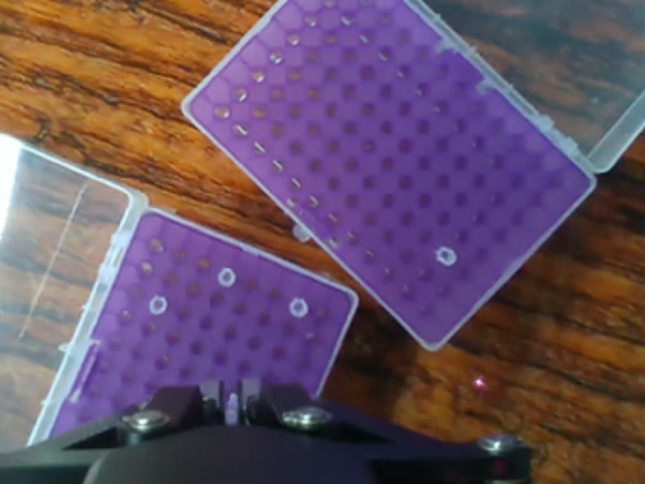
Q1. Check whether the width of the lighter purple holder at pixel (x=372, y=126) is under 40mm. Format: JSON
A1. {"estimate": false}

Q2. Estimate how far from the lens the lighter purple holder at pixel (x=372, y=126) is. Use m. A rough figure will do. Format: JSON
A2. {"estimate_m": 0.29}

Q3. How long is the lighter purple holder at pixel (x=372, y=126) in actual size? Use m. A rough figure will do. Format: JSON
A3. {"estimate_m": 0.12}

